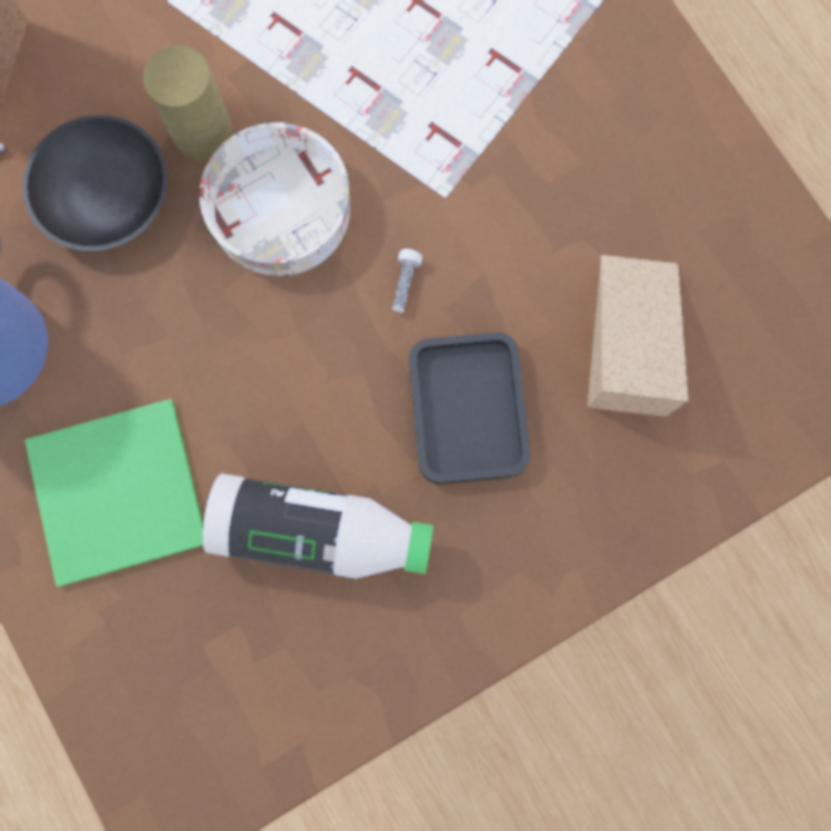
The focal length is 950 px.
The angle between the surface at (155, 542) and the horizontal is 0 deg.
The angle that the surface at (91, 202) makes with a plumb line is 90 deg.
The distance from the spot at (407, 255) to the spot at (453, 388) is 94mm.
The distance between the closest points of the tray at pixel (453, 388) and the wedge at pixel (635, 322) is 43mm.
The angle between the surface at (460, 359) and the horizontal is 0 deg.
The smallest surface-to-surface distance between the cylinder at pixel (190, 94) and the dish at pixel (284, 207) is 10mm.
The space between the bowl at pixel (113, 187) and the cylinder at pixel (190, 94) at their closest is 11mm.
